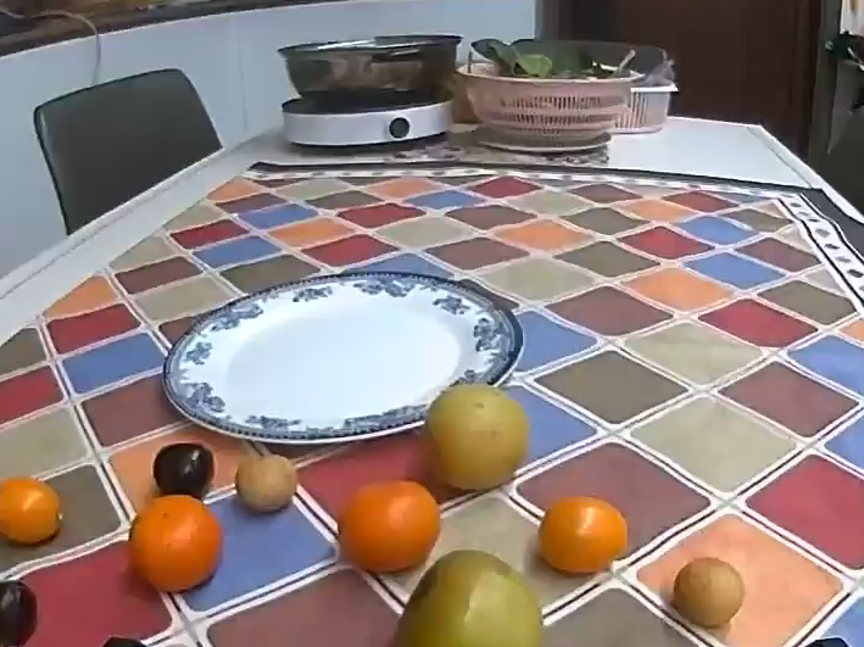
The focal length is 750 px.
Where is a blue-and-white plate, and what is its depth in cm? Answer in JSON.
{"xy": [325, 358], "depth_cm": 45.6}
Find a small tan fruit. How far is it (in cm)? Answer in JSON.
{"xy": [711, 590], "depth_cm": 26.5}
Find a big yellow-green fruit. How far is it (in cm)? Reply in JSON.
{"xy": [474, 628], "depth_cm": 22.9}
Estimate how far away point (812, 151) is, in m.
2.247
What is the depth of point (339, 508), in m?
0.339
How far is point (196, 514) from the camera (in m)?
0.285
